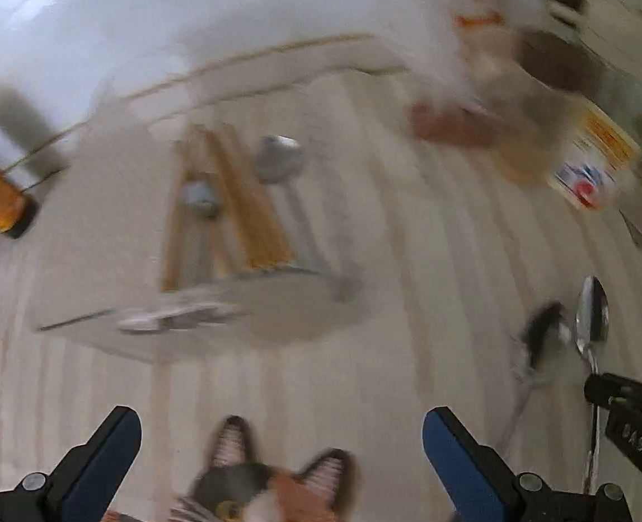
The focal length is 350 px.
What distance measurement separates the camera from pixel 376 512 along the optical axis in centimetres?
16.4

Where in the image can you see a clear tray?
[216,287]

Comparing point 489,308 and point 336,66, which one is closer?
point 489,308

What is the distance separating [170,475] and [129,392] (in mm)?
72

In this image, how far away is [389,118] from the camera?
0.301 metres

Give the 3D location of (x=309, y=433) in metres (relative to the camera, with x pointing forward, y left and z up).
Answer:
(0.192, 0.005, -0.105)

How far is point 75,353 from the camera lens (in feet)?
0.772

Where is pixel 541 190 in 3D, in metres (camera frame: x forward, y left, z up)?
(0.251, -0.192, 0.067)

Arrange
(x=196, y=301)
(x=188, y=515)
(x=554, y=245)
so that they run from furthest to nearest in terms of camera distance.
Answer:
1. (x=554, y=245)
2. (x=188, y=515)
3. (x=196, y=301)

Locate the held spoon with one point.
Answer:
[592,315]

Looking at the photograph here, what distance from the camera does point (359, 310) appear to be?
224mm

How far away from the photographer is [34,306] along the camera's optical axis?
266mm

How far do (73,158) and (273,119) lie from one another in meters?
0.275

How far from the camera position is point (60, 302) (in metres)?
0.262

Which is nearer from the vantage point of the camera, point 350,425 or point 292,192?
point 350,425

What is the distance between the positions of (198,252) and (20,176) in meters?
0.362

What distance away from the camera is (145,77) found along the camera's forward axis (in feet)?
0.996

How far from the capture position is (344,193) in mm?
268

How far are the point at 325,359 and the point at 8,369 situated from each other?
33.5 cm
